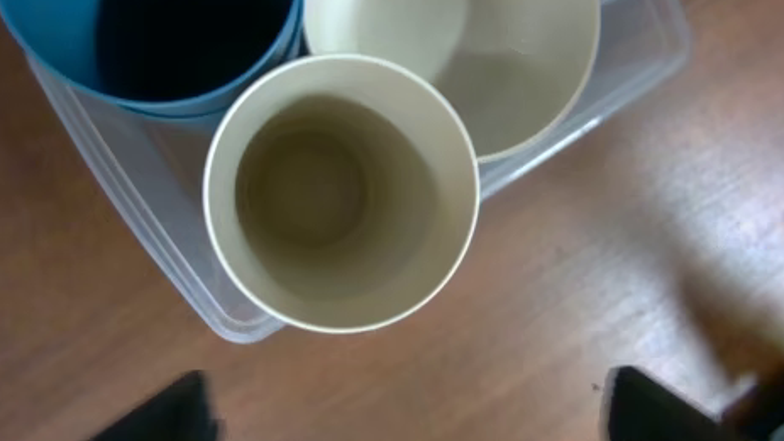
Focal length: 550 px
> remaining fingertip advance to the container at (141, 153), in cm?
Approximately 26.0 centimeters.
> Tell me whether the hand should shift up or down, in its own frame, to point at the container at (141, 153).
You'd move down.
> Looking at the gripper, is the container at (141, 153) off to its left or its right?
Pretty sure it's left.
